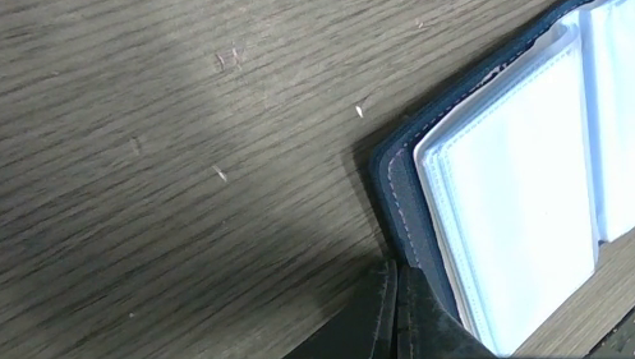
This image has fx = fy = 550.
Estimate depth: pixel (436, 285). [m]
0.151 m from the camera.
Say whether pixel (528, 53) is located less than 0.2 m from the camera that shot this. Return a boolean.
true
